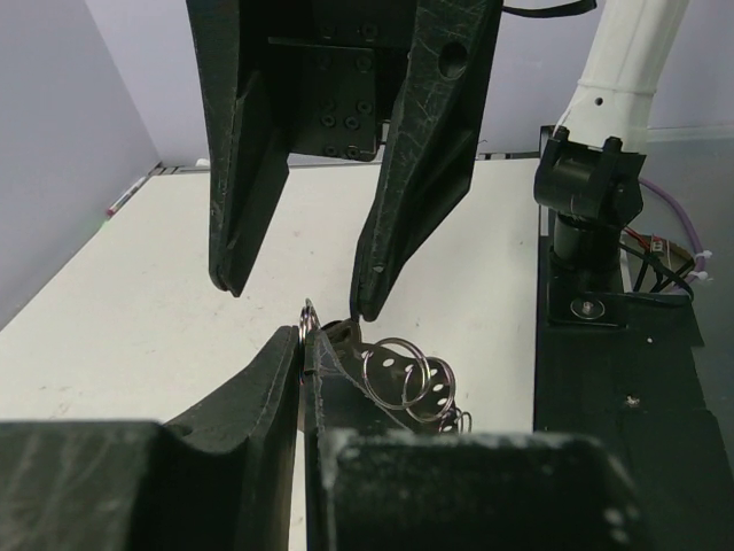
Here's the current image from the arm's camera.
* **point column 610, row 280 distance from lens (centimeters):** 53.4
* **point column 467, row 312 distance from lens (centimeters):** 54.5
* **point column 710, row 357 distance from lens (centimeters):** 45.7
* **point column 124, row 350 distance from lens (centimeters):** 58.7
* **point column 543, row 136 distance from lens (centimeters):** 78.4
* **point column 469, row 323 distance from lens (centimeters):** 53.3
